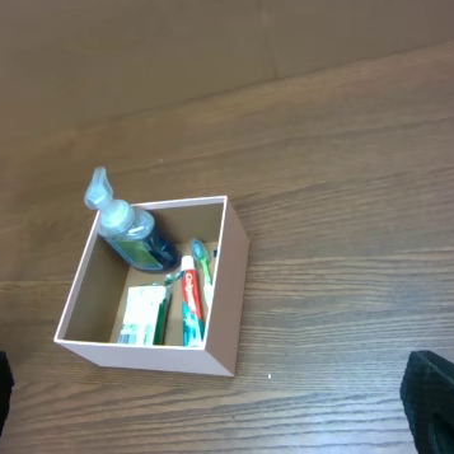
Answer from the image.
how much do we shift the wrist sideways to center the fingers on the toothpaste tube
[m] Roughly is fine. left by 0.01 metres
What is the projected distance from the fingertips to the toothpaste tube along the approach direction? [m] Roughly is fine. ~0.36 metres
